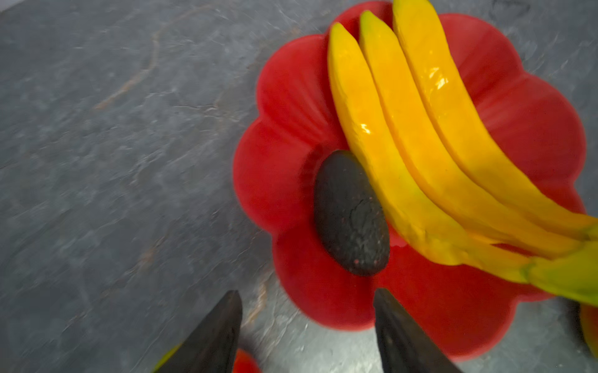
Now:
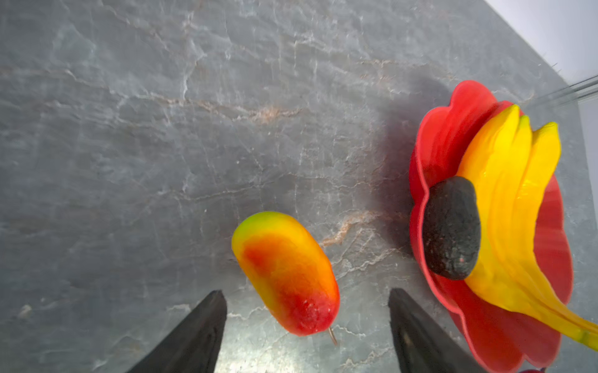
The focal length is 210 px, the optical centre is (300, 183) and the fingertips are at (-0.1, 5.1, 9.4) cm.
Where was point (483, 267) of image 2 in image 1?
[412, 226]
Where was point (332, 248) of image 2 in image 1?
[260, 317]
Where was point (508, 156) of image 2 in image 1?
[374, 76]
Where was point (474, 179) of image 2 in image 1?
[354, 138]
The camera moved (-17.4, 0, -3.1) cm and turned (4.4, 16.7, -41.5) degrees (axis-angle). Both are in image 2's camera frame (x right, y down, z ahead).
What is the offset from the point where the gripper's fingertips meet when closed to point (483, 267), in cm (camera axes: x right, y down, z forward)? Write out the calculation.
In image 1: (412, 226)
Lens distortion: small
Corrected for the turn = (412, 226) rotated by (-4.4, -16.7, 41.5) degrees = (292, 278)
Parallax in x = 292 − 483 = -191 px
Pixels from centre = 292 − 300 = -8 px
Depth = (focal length × move right − pixels from centre × move ahead) / parallax = (210 × (-17.4) − (-8) × (-3.1)) / (-191) = (-3654 − 24.8) / (-191) = -3678.8 / (-191) = 19.3 cm
Right of the camera ≈ 16.8 cm
Down from the camera ≈ 7.2 cm
From the fingertips = (right, down, depth) − fingertips = (16.8, 7.2, 19.3) − (-0.1, 5.1, 9.4) = (16.9, 2.1, 9.9) cm
Would closing now pinch that exact spot? no
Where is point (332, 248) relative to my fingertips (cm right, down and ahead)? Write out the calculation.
In image 1: (260, 317)
Lens distortion: small
Corrected for the turn = (260, 317) rotated by (-4.4, -16.7, 41.5) degrees = (82, 267)
Parallax in x = 82 − 332 = -250 px
Pixels from centre = 82 − 300 = -218 px
Depth = (focal length × move right − pixels from centre × move ahead) / parallax = (210 × (-17.4) − (-218) × (-3.1)) / (-250) = (-3654 − 675.8) / (-250) = -4329.8 / (-250) = 17.3 cm
Right of the camera ≈ 2.6 cm
Down from the camera ≈ 5.0 cm
From the fingertips = (right, down, depth) − fingertips = (2.6, 5.0, 17.3) − (-0.1, 5.1, 9.4) = (2.7, -0.1, 7.9) cm
Would closing now pinch that exact spot? no
